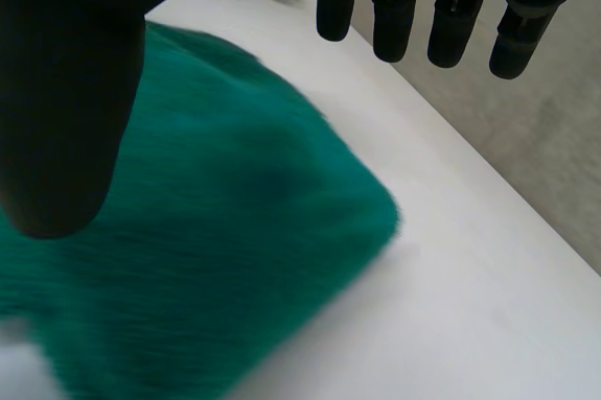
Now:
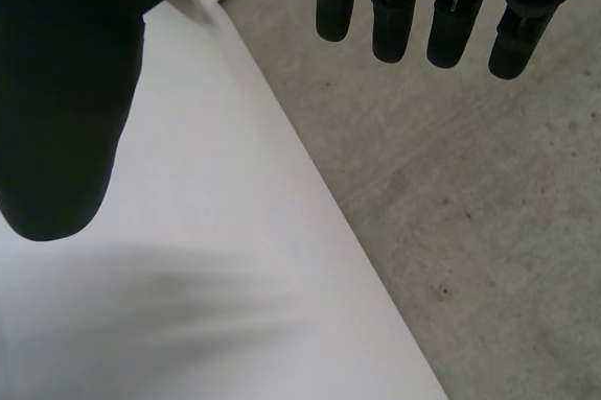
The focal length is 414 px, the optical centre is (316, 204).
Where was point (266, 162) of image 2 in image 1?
[409, 135]
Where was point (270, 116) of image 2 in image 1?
[387, 80]
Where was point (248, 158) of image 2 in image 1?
[394, 138]
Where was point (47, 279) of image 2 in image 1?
[316, 346]
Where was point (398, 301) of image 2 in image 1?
[578, 245]
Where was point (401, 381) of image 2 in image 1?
out of view
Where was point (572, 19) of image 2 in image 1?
out of view
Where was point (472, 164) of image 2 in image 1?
out of view
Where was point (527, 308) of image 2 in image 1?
out of view
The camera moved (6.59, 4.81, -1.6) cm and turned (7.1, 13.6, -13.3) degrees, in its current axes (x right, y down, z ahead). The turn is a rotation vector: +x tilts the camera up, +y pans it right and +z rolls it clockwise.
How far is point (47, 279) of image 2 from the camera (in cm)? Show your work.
Match in image 1: (316, 346)
Lens distortion: small
With the camera's turn undone = (316, 346) rotated by (-7.1, -13.6, 13.3) degrees = (171, 397)
Disparity in x = 171 - 47 = 124 px
Pixels from centre = 171 - 316 = -145 px
Depth = (focal length * move right - pixels from centre * move ahead) / disparity = (414 * 6.59 - (-145) * (-1.6)) / 124 = (2728.26 - 232) / 124 = 2496.26 / 124 = 20.1 cm
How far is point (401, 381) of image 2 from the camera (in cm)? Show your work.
Match in image 1: out of view, so can't triangulate
Estimated depth ≈ 47.3 cm
